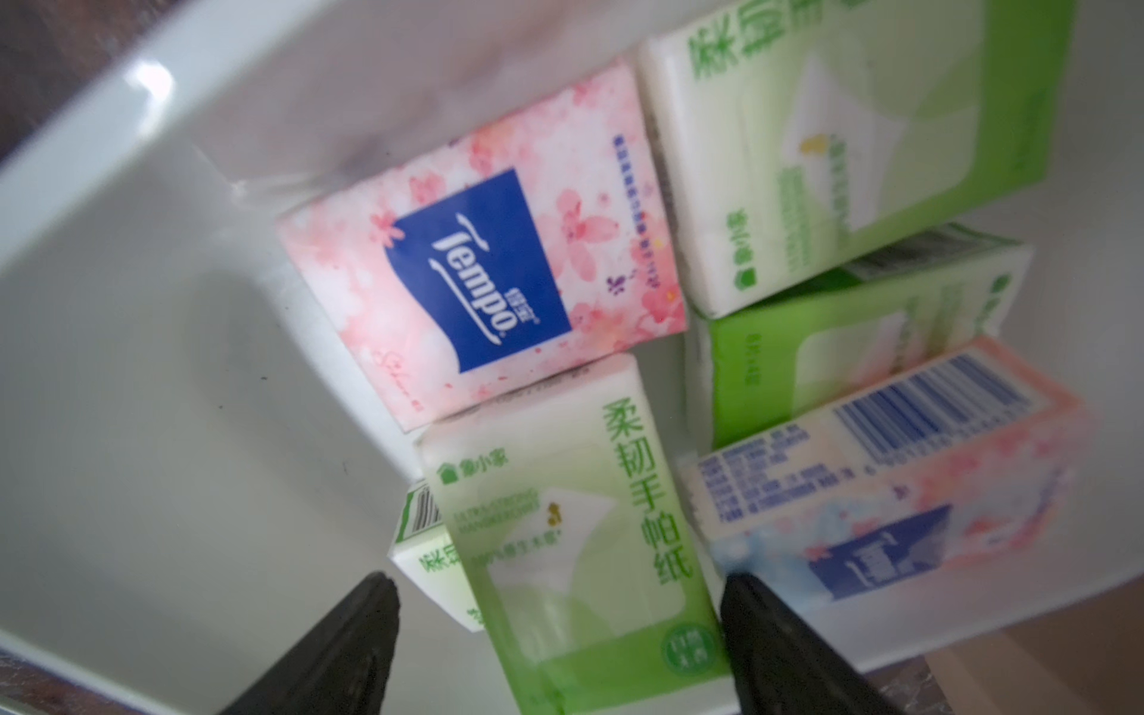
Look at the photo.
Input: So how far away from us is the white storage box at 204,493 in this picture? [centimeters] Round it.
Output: 11 cm.
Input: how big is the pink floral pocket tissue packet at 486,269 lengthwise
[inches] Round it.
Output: 3 in.
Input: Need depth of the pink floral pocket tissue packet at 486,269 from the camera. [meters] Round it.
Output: 0.08 m.
